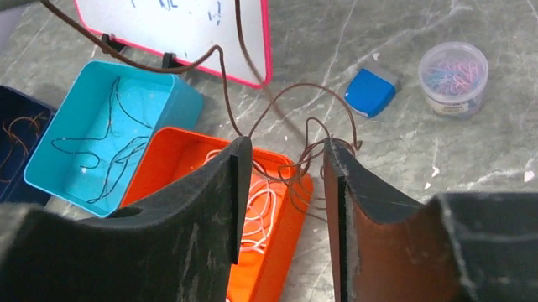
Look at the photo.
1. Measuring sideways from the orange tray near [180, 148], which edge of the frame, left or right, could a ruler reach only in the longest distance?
right
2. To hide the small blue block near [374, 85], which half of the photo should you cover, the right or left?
right
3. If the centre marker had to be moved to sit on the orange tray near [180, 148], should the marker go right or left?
left
